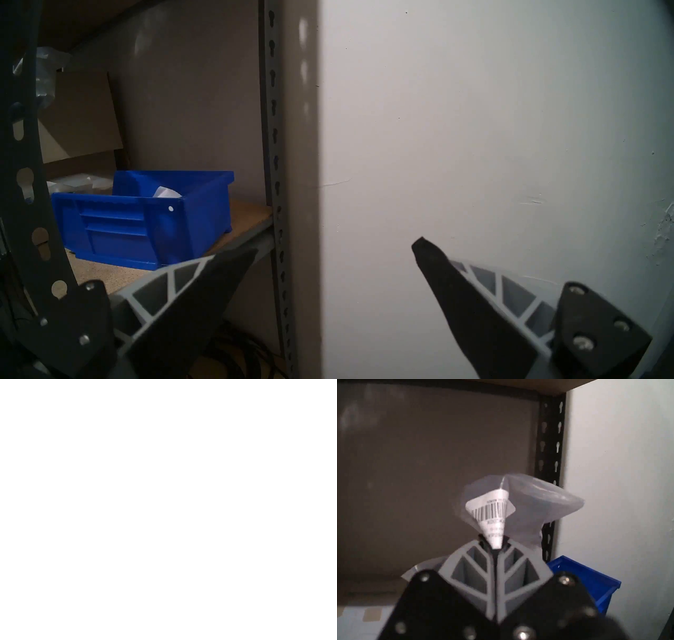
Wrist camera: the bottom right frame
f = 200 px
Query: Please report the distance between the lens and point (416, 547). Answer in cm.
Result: 36.9 centimeters
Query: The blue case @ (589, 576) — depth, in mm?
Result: 314 millimeters
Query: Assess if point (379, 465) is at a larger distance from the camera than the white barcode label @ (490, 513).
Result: Yes
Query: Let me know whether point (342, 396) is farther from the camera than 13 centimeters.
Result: Yes
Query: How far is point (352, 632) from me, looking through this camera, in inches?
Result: 7.6 inches
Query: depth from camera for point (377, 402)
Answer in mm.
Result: 270 millimeters
